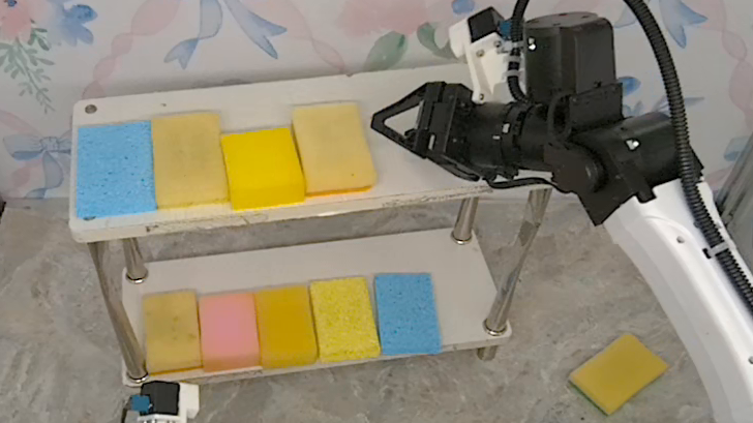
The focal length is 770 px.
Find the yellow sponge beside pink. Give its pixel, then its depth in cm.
(345, 328), 98.6 cm
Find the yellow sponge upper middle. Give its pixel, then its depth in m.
(172, 321), 0.985 m
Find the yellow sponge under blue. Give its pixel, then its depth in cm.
(188, 149), 76.8 cm
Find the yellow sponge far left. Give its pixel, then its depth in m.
(287, 333), 0.970 m
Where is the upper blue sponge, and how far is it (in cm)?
(405, 301), 101.5 cm
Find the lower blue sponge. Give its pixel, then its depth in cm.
(115, 160), 76.6 cm
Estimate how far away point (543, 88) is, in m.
0.62
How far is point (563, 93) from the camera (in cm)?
60.6
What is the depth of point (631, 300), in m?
1.12
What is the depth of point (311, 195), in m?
0.75
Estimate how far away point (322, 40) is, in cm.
105.0
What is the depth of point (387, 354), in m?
0.97
